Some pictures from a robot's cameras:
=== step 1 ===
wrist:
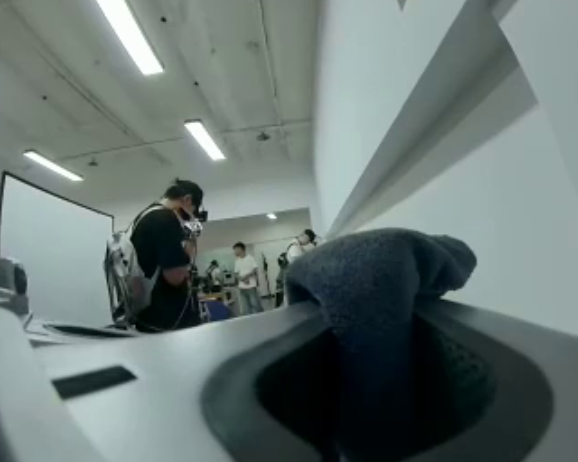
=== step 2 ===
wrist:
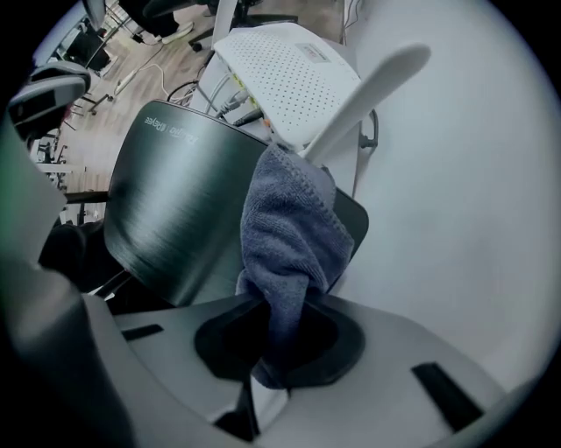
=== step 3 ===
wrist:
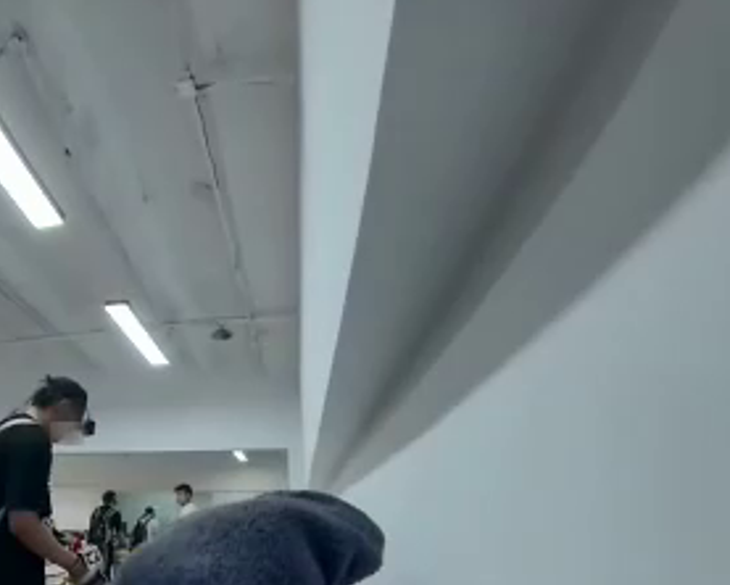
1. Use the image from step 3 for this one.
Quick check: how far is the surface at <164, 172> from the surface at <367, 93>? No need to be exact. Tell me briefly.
Roughly 8 feet in a straight line.
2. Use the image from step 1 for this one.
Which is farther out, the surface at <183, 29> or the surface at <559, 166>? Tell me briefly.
The surface at <183, 29>, by depth.
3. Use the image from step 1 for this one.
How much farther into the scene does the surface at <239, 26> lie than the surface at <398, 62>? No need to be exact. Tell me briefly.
Around 5 feet, I think.
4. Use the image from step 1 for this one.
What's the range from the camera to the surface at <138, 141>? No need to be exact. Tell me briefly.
Roughly 14 feet.
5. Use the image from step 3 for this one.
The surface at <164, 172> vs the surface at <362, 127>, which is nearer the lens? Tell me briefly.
The surface at <362, 127> is closest.
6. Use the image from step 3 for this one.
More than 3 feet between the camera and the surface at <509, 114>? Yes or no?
No
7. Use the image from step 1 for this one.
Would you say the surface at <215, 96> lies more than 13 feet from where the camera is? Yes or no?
No
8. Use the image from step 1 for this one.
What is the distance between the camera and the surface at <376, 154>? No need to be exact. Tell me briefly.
Maybe 3 feet.
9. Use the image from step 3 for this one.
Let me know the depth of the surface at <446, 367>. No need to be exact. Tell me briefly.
Roughly 2 feet from the viewpoint.
